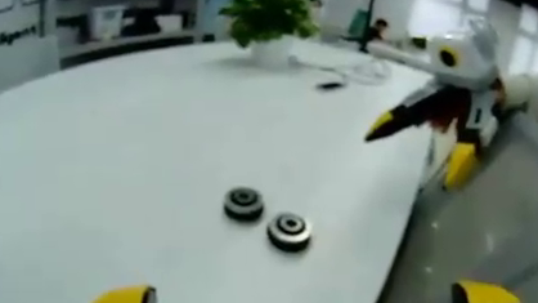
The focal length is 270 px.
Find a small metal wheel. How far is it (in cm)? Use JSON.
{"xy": [288, 230], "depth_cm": 25.4}
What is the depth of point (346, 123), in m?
0.575
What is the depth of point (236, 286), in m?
0.210
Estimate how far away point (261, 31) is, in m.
0.838
